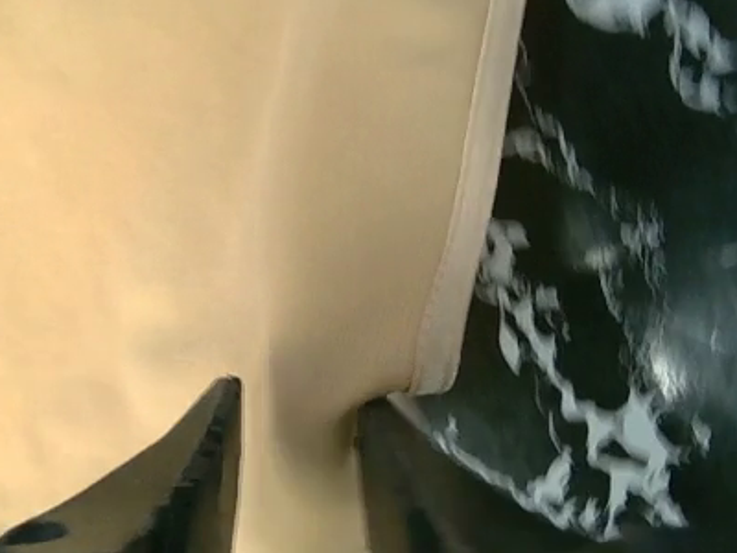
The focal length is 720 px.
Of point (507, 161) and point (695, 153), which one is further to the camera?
point (507, 161)

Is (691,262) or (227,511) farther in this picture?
(691,262)

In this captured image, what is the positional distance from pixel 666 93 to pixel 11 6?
0.232 meters

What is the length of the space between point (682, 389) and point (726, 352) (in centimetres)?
1.9

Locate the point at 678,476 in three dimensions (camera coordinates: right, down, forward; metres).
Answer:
(0.110, 0.071, 0.262)

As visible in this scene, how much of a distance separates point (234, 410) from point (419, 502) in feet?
0.196

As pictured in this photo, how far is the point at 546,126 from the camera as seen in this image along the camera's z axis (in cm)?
27.2

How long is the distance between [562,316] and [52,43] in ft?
0.685

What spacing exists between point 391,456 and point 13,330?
7.68 inches

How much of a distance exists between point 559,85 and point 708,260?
8.0cm

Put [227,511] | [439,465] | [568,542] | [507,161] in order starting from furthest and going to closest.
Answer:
[507,161]
[227,511]
[439,465]
[568,542]

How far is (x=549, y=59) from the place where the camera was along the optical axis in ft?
0.889

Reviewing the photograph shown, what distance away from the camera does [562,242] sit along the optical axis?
27.2cm

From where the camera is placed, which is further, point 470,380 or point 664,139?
point 470,380

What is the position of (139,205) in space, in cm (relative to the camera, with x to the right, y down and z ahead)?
(-7.9, -2.4, 24.3)

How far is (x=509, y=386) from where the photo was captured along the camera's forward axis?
280 millimetres

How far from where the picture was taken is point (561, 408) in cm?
27.4

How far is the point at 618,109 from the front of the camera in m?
0.264

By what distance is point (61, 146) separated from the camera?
0.823ft

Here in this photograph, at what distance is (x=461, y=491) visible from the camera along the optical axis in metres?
0.093

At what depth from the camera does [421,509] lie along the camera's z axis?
3.42 inches

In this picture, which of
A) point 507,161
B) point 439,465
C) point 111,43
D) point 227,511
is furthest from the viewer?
point 507,161

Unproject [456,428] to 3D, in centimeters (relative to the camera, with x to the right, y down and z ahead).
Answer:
(3.4, 6.0, 28.8)
